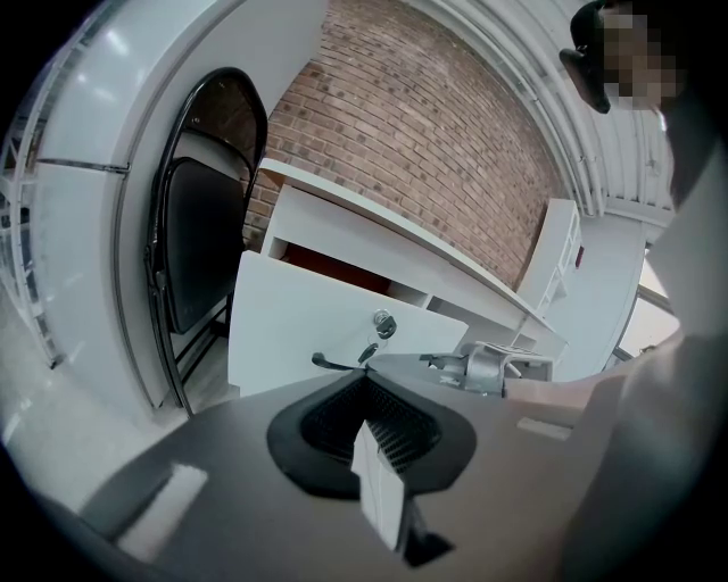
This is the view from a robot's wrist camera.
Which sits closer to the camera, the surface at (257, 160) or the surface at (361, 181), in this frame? surface at (257, 160)
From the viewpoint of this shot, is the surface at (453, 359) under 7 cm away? No
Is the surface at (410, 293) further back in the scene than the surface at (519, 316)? No
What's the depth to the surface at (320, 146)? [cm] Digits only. 62.5
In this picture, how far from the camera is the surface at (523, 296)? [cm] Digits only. 125.5
